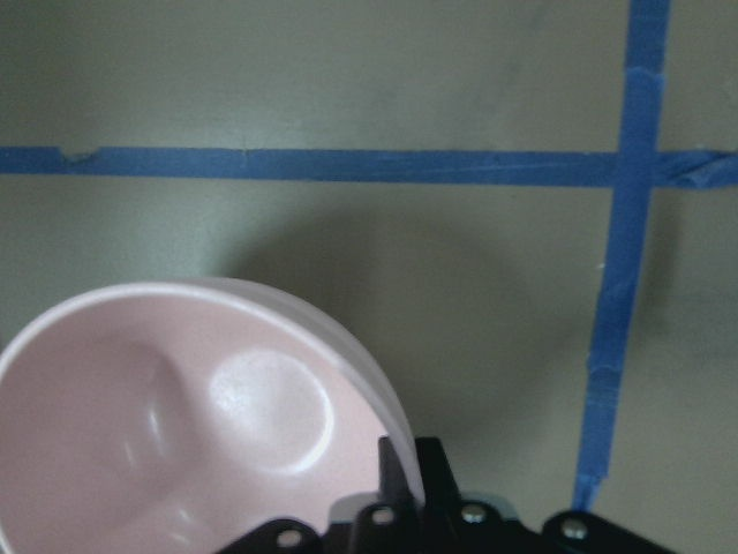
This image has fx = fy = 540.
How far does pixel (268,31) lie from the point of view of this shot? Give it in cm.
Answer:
16
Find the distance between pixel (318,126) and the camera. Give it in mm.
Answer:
167
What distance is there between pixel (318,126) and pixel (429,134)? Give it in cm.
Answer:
3
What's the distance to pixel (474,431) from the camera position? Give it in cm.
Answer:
19
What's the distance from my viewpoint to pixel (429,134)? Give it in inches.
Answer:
6
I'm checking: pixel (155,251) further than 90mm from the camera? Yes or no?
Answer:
Yes
